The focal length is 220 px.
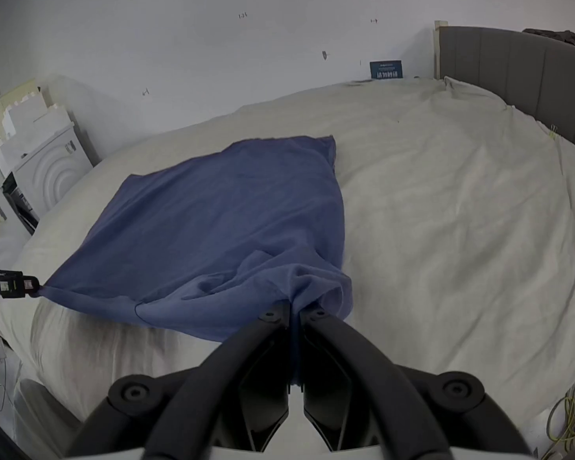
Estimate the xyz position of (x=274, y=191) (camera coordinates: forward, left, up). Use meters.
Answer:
(0.351, 0.021, 0.062)

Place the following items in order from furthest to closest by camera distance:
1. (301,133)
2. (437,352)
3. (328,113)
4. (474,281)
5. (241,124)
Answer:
(241,124), (328,113), (301,133), (474,281), (437,352)

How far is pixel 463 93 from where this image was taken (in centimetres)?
52.4

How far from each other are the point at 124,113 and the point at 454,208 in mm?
1576

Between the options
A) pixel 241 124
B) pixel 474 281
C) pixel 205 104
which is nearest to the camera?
pixel 474 281

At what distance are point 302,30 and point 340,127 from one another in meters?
0.69

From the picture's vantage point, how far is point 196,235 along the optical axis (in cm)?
33.8

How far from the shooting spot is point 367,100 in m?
0.63

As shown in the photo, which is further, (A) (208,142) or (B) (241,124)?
(B) (241,124)

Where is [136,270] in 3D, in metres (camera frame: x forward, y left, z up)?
(0.310, 0.244, -0.072)

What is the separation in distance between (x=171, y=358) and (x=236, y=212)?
0.23 meters

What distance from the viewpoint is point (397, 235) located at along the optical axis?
27.1 cm

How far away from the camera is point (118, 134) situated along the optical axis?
3.555ft

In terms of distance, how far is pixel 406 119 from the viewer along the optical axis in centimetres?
47.9

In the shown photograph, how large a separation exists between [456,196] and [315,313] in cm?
32.6

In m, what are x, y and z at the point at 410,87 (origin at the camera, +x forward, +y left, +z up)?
(0.666, -0.486, 0.546)

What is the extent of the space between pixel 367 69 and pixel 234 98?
69.4 cm

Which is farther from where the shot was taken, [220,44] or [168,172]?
[220,44]

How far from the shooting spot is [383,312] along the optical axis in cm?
21.2

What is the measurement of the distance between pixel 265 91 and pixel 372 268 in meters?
1.04

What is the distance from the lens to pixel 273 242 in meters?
0.28

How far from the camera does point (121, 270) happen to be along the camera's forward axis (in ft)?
1.03

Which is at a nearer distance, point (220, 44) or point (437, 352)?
point (437, 352)
